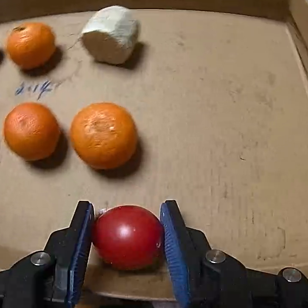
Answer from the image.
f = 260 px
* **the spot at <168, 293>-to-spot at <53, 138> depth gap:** 3.4 cm.
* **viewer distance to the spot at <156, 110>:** 15.4 cm.
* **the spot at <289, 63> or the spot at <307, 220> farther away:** The spot at <289, 63>.
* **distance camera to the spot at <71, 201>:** 13.3 cm.
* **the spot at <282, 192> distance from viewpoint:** 13.4 cm.
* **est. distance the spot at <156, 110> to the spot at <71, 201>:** 7.2 cm.
